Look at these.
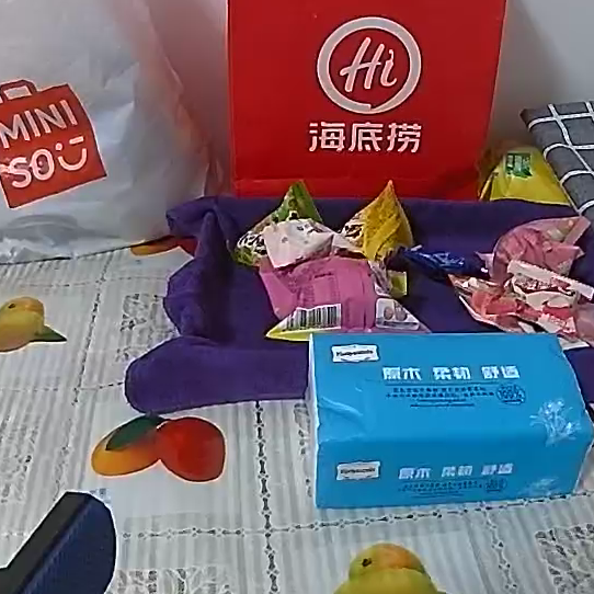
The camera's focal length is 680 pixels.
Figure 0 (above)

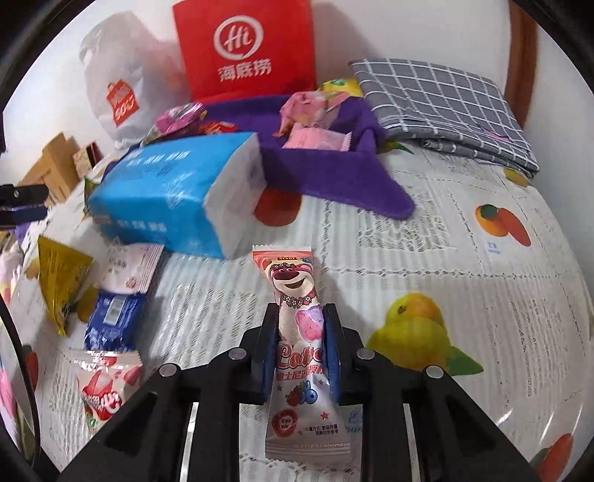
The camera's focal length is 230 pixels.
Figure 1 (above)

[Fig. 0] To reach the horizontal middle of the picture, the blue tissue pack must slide left.
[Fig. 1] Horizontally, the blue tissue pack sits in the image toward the left.
